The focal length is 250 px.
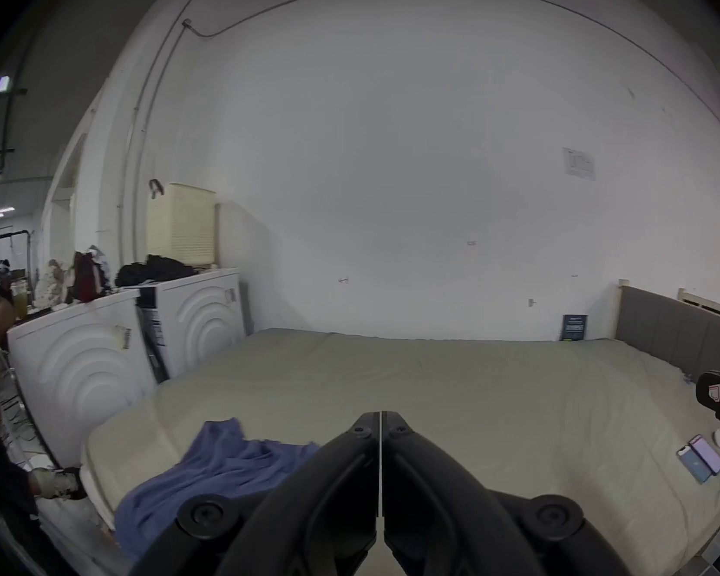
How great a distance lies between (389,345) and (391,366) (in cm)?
20.4

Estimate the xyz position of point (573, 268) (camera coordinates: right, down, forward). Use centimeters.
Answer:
(112.7, -13.1, 98.0)

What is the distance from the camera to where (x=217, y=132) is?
1363mm

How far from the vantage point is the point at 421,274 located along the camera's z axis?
1198mm

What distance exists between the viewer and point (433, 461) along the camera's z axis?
0.063 metres

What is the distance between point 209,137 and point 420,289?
1.814m

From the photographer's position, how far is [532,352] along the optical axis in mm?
872

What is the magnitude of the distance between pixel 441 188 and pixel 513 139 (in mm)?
504

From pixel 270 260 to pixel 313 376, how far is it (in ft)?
2.769

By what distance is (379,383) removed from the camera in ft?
2.424

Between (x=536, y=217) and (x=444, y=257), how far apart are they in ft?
1.780

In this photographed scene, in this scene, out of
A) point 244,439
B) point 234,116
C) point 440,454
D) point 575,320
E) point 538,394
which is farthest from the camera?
point 234,116

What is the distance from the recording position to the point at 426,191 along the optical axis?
3.719 ft

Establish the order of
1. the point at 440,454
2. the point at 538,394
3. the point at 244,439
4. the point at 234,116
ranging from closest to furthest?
the point at 440,454, the point at 244,439, the point at 538,394, the point at 234,116

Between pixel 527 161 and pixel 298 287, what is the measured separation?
1.423m

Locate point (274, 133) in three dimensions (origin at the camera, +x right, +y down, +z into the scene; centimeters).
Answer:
(-53.1, -94.5, 127.2)

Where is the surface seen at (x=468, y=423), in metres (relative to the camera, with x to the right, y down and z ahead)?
(0.266, 0.334, 0.508)

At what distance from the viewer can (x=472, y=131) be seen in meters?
1.022

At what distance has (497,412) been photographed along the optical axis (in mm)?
529

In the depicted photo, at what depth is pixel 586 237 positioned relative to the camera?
934 mm

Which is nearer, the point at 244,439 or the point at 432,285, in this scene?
the point at 244,439

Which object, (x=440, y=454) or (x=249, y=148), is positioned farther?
(x=249, y=148)

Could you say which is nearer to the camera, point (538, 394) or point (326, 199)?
point (538, 394)
